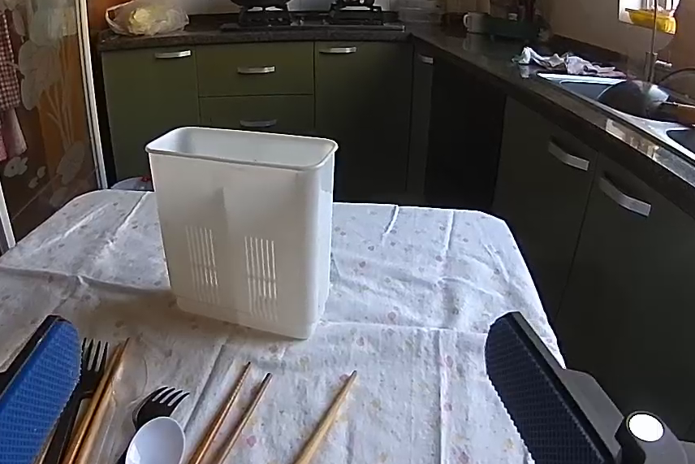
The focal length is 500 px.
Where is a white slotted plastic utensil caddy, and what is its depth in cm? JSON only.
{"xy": [242, 201], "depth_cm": 36.6}
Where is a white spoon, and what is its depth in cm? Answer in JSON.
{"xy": [157, 450], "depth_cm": 29.3}
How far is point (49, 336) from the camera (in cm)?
10.1
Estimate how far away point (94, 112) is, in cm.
192.5
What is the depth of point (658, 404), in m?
0.493
